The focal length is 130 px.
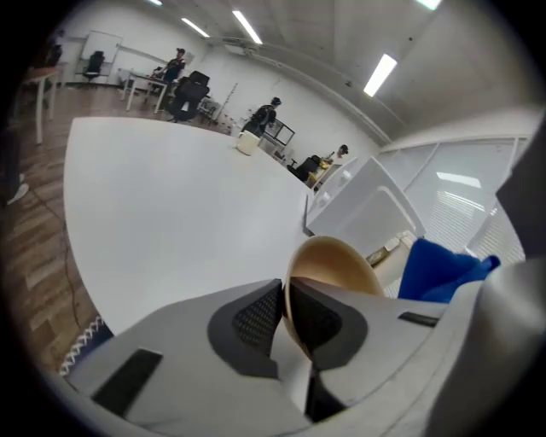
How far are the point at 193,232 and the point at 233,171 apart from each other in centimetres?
25.2

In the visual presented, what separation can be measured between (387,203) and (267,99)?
4233 millimetres

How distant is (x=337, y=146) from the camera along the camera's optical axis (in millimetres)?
2995

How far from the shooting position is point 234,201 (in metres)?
0.258

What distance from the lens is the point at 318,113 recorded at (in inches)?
111.03

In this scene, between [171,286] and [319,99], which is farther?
[319,99]

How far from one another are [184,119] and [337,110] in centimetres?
350.3

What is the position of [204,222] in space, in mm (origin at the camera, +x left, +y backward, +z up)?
(114, -175, -10)

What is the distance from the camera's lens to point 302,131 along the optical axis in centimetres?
306.0

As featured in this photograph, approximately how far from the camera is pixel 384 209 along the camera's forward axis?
0.268m

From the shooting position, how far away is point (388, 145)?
2.430 metres

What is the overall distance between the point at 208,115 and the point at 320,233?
4589 mm

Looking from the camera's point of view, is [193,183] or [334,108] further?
[334,108]

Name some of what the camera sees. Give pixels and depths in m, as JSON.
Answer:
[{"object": "bowl", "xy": [337, 259], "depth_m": 0.133}]

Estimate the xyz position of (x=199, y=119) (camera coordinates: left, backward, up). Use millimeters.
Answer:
(2398, -2879, 2806)

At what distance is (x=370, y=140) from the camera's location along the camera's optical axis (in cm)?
274.1

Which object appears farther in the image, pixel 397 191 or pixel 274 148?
pixel 274 148

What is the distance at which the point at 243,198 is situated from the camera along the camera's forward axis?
285mm
